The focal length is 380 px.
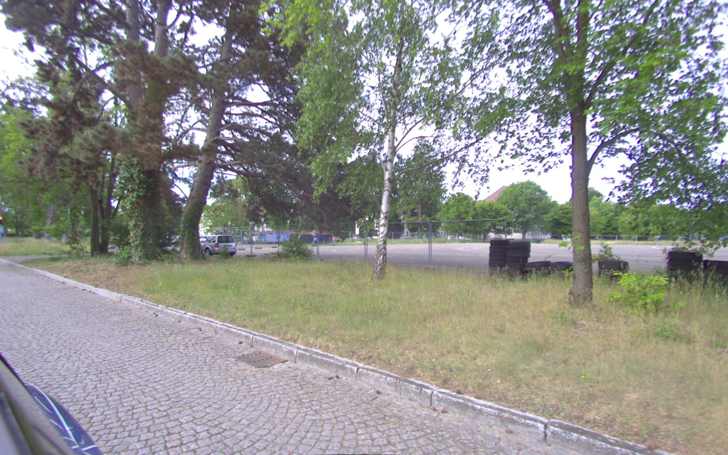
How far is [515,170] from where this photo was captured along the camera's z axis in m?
7.36

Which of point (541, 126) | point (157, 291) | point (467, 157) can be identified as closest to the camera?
point (541, 126)

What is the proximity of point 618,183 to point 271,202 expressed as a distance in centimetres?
1819

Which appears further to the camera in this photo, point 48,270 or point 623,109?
point 48,270

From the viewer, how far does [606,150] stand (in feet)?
20.7

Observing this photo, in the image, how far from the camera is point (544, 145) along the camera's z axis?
6.93 meters

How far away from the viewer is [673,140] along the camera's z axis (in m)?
7.36

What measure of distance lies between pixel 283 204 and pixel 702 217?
19078 mm

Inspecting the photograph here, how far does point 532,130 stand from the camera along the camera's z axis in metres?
6.43

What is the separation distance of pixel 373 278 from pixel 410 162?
3.29m

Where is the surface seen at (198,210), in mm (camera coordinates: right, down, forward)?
(-7096, -671, 16822)

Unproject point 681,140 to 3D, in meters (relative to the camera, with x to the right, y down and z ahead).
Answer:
(5.31, -1.37, 6.22)

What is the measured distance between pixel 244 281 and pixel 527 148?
6.99 m

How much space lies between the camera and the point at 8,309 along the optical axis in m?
7.78

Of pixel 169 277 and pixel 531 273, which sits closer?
pixel 169 277

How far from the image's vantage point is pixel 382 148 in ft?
34.0

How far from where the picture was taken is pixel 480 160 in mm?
9499

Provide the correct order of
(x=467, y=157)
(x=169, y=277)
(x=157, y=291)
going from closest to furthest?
1. (x=157, y=291)
2. (x=169, y=277)
3. (x=467, y=157)

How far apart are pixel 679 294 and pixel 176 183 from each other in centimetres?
2538

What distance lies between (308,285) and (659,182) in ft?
25.4

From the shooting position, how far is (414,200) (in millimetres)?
11753

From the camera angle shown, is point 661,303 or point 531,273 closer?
point 661,303

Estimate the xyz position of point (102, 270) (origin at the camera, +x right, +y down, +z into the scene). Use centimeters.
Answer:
(-928, 156, 1375)
